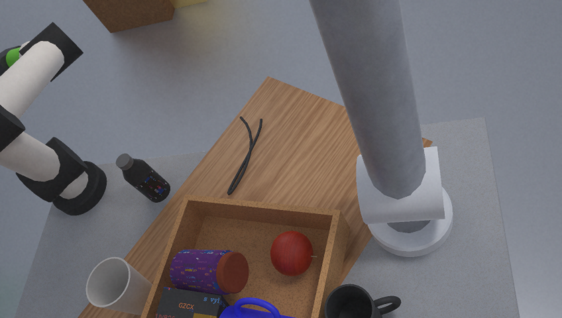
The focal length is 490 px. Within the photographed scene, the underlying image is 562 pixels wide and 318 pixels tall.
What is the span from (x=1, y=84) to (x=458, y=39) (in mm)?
1842

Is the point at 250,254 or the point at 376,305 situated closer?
the point at 376,305

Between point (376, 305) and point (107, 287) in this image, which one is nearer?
point (376, 305)

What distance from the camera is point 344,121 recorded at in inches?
38.52

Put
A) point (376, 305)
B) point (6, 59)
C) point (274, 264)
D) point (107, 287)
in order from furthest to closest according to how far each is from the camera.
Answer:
point (6, 59) > point (107, 287) > point (274, 264) > point (376, 305)

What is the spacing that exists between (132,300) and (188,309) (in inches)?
5.26

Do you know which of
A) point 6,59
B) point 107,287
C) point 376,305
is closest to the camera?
point 376,305

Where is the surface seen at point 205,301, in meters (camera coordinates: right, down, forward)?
(-0.118, 0.222, 0.772)

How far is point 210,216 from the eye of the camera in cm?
96.4

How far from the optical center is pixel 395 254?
31.75 inches

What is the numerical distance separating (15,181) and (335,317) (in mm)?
2386

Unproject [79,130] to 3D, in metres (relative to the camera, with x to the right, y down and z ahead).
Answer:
(-1.089, -0.152, 2.662)

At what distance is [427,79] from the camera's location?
6.895 feet

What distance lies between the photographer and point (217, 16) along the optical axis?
277.0cm

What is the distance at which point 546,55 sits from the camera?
1975mm

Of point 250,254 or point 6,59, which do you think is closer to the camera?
point 250,254

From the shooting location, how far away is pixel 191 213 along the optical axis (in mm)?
924

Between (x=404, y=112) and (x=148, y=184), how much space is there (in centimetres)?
59.1

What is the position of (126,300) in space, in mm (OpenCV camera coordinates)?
(-259, 238, 830)

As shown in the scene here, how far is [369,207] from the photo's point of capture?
0.705 m

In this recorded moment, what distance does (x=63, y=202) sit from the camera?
1068 mm

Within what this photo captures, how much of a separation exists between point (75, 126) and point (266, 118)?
197.6 cm

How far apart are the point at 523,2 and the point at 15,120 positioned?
2.083 m
